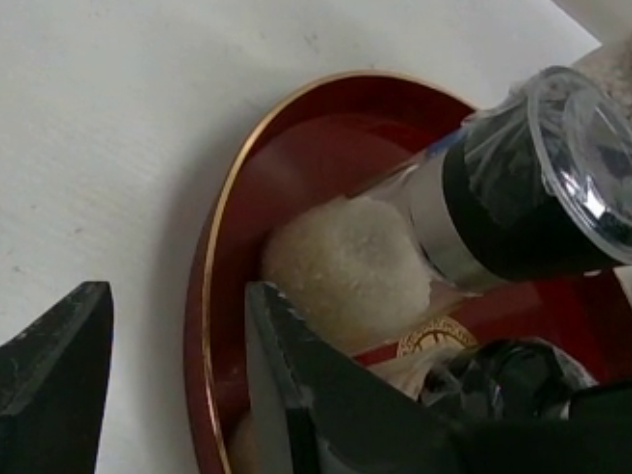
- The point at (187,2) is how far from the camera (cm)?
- The camera is 33.7 cm from the point at (187,2).
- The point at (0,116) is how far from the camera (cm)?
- The camera is 25.3 cm from the point at (0,116).
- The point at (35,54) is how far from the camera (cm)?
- The camera is 27.1 cm from the point at (35,54).
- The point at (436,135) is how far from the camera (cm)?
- The camera is 42.0 cm from the point at (436,135).
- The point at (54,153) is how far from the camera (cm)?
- The camera is 26.3 cm from the point at (54,153).
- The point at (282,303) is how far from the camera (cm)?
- The camera is 13.0 cm from the point at (282,303).
